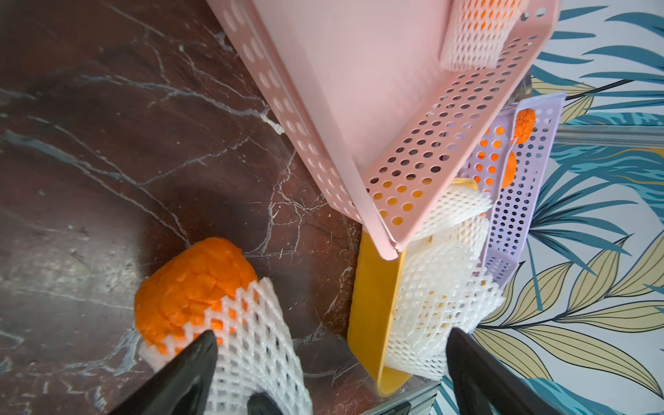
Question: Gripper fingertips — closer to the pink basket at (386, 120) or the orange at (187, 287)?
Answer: The orange

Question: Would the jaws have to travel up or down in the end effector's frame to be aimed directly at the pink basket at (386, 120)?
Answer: Up

